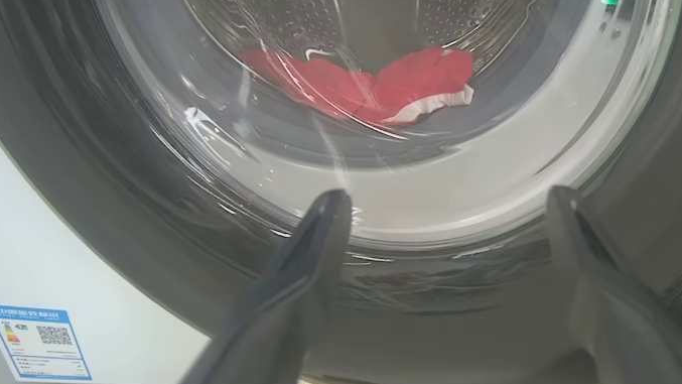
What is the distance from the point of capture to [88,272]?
0.465 meters

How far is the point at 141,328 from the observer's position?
19.85 inches

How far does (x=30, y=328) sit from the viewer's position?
0.513 m

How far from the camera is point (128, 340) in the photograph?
51.6cm

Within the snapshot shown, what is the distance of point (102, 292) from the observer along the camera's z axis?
479mm

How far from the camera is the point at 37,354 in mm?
537

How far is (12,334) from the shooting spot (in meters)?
0.519

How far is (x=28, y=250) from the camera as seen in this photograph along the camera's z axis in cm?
45.4
